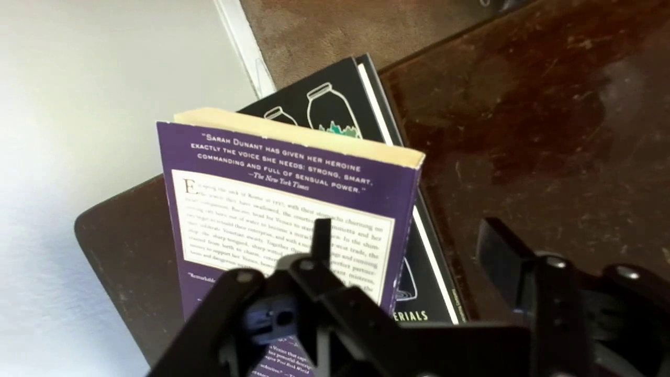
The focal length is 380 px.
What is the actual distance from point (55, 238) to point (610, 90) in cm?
71.8

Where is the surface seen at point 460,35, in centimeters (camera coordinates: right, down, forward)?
(5.9, -7.5, 18.5)

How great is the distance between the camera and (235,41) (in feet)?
3.757

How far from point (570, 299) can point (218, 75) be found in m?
1.070

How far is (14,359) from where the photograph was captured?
1.723 feet

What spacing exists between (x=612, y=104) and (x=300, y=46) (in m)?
1.074

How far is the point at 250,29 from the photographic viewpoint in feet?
3.907

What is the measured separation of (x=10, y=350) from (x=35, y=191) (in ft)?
0.747

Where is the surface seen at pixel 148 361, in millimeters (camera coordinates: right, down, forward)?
(-218, 196, 443)

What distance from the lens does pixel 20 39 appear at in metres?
0.627

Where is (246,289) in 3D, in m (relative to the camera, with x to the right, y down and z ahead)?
(-0.026, 0.028, 0.108)

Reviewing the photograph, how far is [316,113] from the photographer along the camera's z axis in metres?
0.225

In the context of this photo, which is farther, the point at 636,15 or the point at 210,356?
the point at 636,15

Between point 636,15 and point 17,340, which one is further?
point 17,340

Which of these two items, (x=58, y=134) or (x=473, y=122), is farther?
(x=58, y=134)

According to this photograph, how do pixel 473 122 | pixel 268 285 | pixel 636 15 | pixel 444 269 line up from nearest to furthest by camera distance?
pixel 268 285
pixel 636 15
pixel 473 122
pixel 444 269

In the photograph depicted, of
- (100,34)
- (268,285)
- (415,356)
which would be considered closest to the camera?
(415,356)

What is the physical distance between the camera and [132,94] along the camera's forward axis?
78.9cm

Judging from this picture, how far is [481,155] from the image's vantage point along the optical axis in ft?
0.651

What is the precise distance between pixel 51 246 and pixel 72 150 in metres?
0.168

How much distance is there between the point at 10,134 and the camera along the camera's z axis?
1.912ft

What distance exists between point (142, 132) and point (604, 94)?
0.812 m

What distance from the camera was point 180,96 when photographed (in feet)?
2.959
